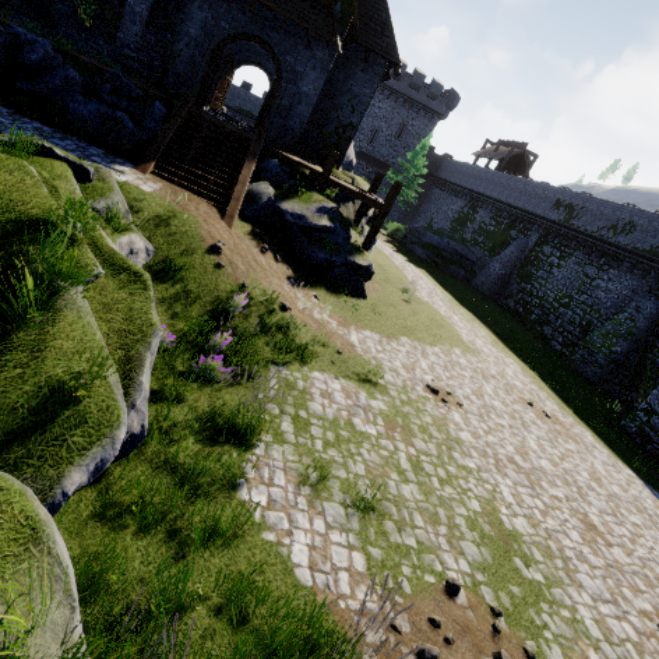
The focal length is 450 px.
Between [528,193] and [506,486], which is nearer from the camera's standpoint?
[506,486]

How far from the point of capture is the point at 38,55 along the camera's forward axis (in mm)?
13121

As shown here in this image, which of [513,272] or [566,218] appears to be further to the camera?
[513,272]

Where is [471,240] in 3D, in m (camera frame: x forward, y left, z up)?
(46.24, -14.45, 9.28)

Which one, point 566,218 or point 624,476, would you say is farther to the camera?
point 566,218

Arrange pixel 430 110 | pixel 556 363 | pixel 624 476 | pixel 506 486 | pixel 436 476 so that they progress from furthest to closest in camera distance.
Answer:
pixel 430 110 → pixel 556 363 → pixel 624 476 → pixel 506 486 → pixel 436 476

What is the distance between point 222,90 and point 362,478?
27050mm

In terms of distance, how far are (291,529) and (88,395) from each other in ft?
11.8

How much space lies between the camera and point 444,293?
30186 millimetres

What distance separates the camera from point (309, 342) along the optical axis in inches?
481

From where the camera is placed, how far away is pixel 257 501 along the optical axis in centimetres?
711

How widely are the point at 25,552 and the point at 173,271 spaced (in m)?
7.95

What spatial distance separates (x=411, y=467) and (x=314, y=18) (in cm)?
1702

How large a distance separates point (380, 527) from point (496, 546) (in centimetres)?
266

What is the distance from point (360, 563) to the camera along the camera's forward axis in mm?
7127

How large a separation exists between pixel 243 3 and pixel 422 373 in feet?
52.4

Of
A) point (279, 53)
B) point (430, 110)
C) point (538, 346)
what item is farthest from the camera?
point (430, 110)

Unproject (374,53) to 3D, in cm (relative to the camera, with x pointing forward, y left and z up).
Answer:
(2080, -222, 1353)

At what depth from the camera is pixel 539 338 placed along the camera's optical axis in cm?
3399

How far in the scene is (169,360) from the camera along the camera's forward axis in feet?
29.5

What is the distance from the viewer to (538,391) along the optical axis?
19.7 meters

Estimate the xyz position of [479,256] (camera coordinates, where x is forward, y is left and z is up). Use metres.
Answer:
(44.06, -14.51, 7.31)

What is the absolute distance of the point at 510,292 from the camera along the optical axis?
38.4 meters
